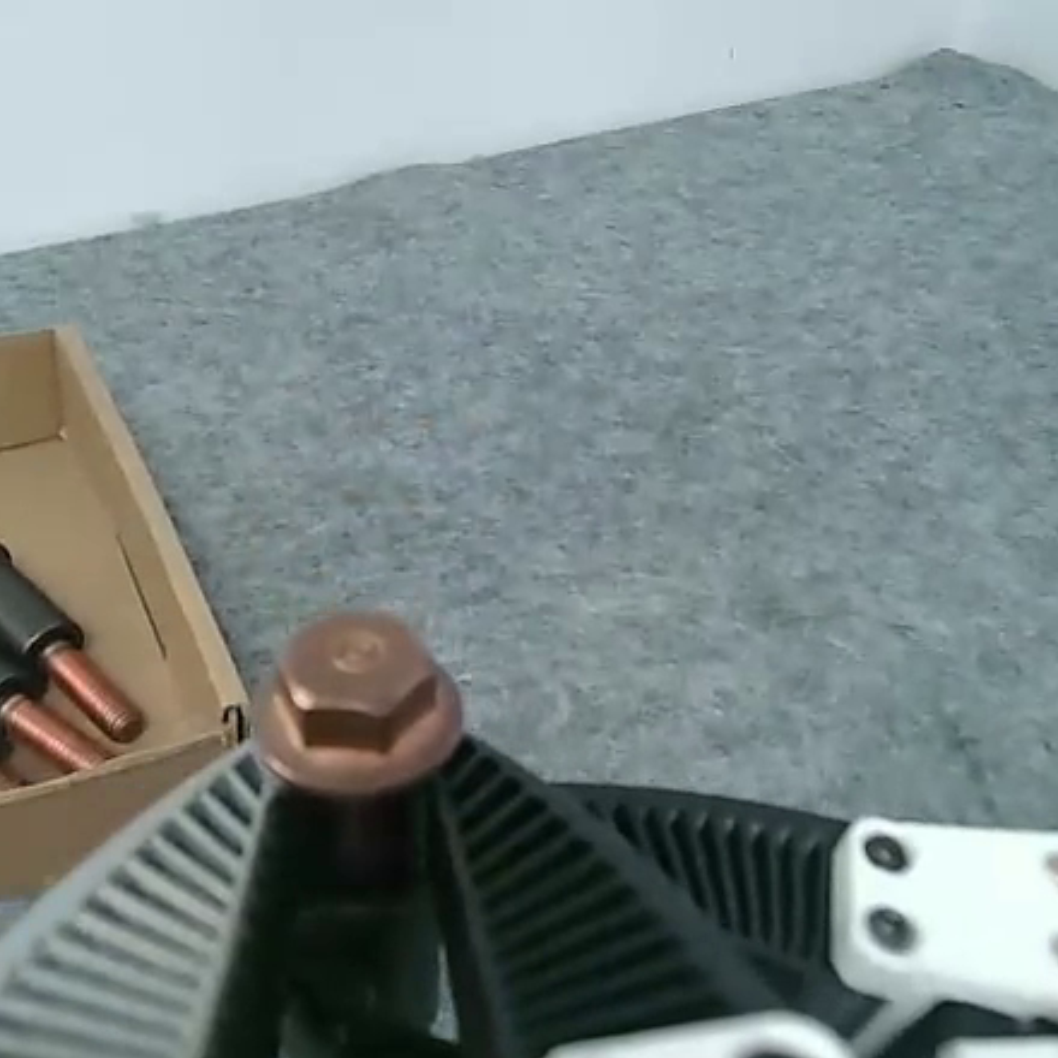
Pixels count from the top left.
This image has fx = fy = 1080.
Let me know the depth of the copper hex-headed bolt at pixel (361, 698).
11.2 cm
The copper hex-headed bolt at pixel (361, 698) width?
2.0 cm
